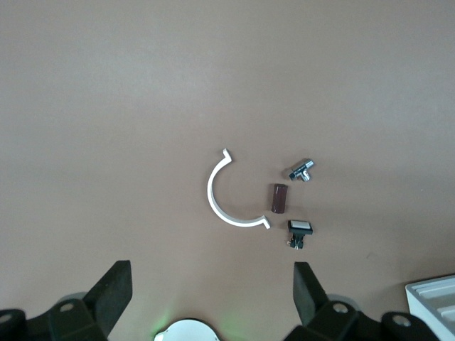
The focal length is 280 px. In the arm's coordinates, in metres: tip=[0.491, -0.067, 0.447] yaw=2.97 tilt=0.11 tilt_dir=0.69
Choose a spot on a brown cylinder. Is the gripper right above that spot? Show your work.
Brown cylinder: pixel (280, 190)
Spot straight below the gripper: (239, 167)
Error right in the image ≈ 0.088 m
Error up in the image ≈ -0.048 m
Image right, in the arm's axes = (cos(yaw), sin(yaw)) = (cos(2.97), sin(2.97)) = (-0.985, 0.171)
Image up, in the arm's axes = (-sin(yaw), cos(yaw)) = (-0.171, -0.985)
Move = error right * image right + error up * image up = 0.088 * (-0.985, 0.171) + (-0.048) * (-0.171, -0.985) = (-0.078, 0.062) m
Target = tip + move = (0.491, -0.067) + (-0.078, 0.062) = (0.413, -0.005) m
Distance to move = sqrt((-0.078)^2 + 0.062^2) = 0.100 m
Lined up (within 0.02 m)? 0.100 >= 0.02, so no
